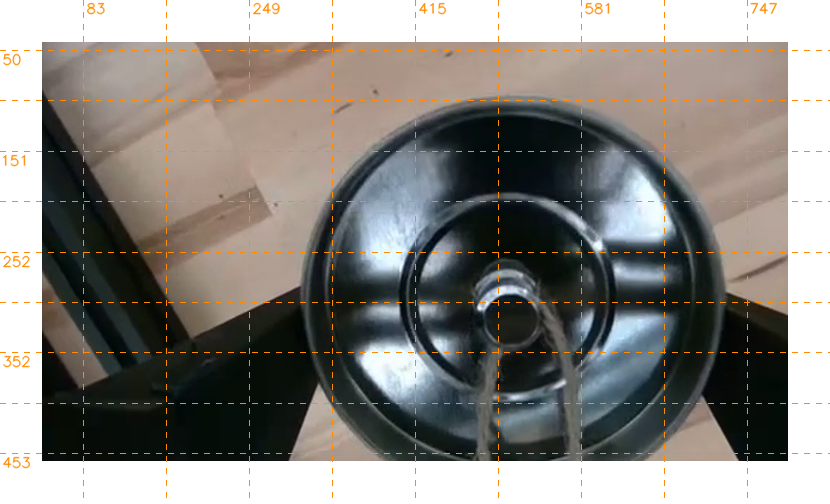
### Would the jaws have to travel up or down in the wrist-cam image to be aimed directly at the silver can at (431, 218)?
up

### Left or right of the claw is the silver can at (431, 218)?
left

